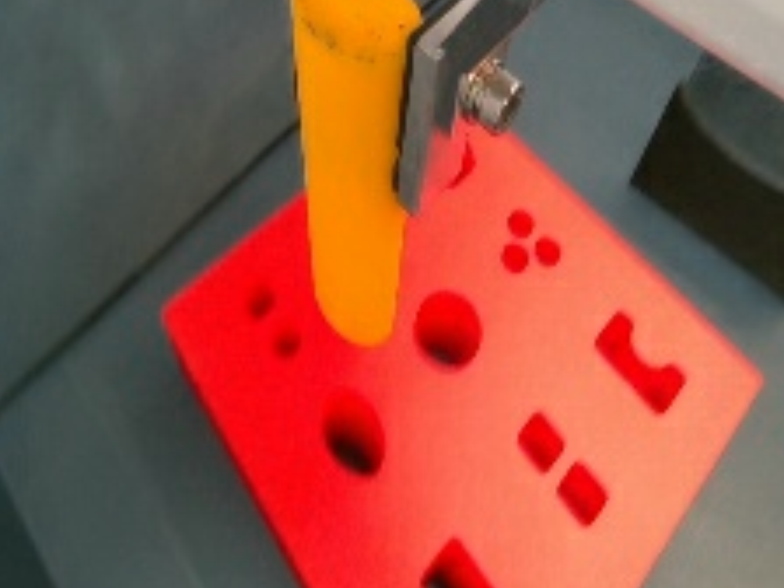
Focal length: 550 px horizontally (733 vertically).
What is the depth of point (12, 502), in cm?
30.4
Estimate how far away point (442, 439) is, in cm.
27.1
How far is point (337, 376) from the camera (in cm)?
28.7
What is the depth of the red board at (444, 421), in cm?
27.5
